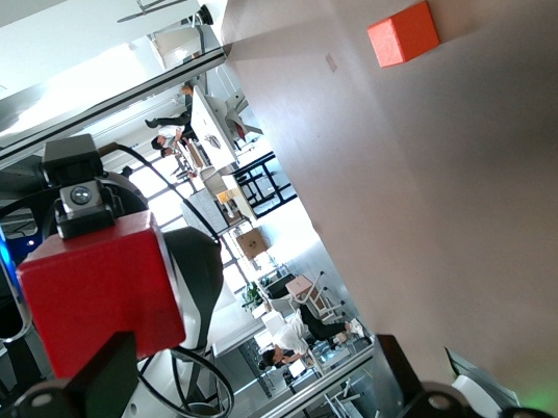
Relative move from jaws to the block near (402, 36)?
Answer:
13.4 cm right, 19.5 cm up and 27.3 cm forward
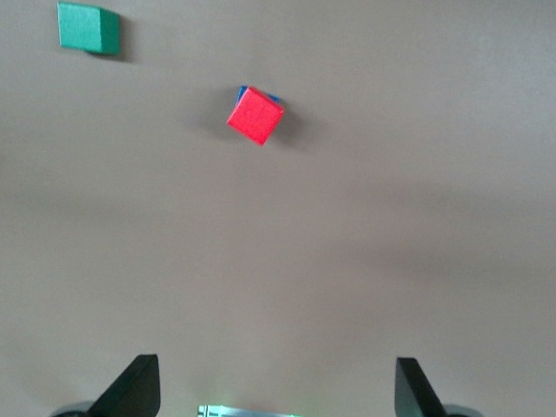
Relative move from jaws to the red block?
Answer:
4.7 cm left, 14.6 cm up and 32.7 cm forward
